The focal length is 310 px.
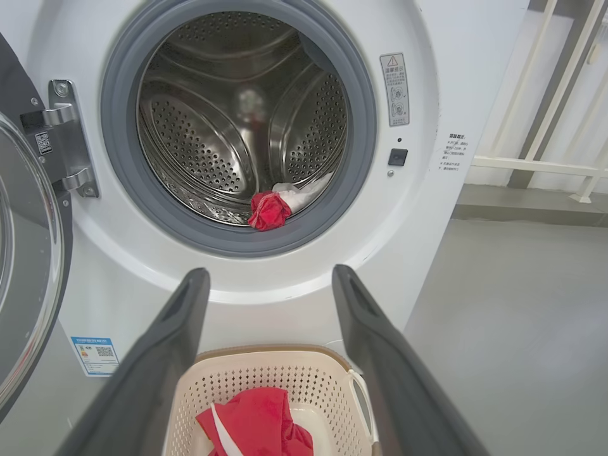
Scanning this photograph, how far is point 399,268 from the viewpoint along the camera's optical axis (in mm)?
488

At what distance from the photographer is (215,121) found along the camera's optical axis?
0.700m

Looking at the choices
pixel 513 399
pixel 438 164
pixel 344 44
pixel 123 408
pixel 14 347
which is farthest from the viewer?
pixel 513 399

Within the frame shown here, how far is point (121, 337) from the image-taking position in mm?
489

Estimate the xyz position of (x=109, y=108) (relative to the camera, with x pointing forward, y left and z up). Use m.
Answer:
(0.341, 0.223, 0.137)

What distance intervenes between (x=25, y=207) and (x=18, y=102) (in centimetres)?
11.1

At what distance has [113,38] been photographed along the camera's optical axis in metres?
0.311

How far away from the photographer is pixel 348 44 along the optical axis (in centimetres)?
34.5

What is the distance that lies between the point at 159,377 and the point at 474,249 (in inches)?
51.30

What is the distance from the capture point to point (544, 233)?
1.374 m

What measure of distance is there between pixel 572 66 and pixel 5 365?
6.342ft

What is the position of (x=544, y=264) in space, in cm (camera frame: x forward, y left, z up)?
(114.0, -85.9, -13.1)

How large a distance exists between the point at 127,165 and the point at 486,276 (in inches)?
42.32

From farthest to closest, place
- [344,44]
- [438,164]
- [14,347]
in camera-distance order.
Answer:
[438,164], [344,44], [14,347]

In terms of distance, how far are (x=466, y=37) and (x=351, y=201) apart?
21.9cm

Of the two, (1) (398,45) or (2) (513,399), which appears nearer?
(1) (398,45)

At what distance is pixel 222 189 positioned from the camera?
30.66 inches

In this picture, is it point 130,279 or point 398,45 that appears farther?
point 130,279

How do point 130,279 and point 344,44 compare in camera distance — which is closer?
point 344,44

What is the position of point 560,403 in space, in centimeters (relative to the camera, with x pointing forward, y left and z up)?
(64.9, -54.3, -37.1)

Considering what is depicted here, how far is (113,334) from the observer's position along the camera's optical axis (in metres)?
0.484

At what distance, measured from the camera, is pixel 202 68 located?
25.31 inches

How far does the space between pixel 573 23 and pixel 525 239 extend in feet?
2.987
